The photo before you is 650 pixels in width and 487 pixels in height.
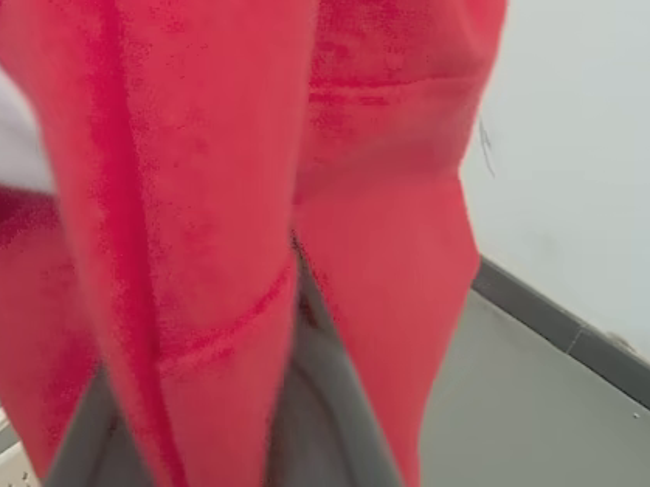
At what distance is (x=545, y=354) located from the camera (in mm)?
872

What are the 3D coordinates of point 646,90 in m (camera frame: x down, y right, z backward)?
(-0.126, 0.260, -0.690)

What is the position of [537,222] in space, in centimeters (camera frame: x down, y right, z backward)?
(-2.1, 20.3, -79.7)

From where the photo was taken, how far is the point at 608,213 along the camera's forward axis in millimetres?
745

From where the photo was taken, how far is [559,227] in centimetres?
78.3

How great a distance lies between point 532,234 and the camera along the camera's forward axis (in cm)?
80.4

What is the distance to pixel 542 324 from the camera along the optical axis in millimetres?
834

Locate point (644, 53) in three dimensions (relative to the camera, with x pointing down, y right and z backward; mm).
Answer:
(-154, 255, -680)

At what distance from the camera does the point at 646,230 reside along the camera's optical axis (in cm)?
72.9

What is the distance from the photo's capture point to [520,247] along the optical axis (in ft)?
2.689

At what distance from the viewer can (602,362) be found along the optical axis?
805mm

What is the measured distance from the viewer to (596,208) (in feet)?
2.469
